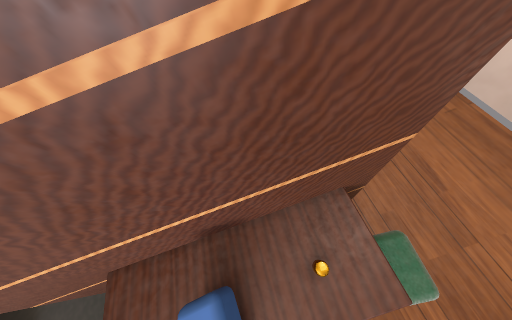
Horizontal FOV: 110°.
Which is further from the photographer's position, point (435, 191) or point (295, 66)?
point (435, 191)

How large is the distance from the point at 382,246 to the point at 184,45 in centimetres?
135.7

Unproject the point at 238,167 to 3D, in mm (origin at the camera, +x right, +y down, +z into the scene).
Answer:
(-44, 19, 458)

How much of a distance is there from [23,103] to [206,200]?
0.432 metres

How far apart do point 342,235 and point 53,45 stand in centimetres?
103.1

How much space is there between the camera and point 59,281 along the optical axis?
85.7 cm

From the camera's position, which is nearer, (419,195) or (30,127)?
(30,127)

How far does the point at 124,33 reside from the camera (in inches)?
6.89

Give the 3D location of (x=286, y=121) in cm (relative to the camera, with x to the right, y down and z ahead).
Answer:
(6.1, -7.7, 36.2)

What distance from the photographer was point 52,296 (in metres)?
1.095

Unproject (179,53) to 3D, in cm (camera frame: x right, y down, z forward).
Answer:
(-8.6, -12.0, 20.4)

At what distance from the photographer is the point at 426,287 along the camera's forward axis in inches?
37.35

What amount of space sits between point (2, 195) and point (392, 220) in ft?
6.853

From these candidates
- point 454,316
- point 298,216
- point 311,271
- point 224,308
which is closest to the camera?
point 224,308

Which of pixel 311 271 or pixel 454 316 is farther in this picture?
pixel 454 316

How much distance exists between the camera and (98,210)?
43.1 cm

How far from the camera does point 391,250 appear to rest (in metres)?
1.049

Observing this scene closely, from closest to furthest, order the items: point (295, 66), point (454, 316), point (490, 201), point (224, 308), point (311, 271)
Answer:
point (295, 66) → point (224, 308) → point (311, 271) → point (454, 316) → point (490, 201)

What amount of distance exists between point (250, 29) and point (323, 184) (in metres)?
0.734

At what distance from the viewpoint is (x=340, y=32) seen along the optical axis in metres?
0.239

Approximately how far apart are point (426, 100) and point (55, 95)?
71.0 centimetres

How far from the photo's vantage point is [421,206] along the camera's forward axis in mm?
1565

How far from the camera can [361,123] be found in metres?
0.458
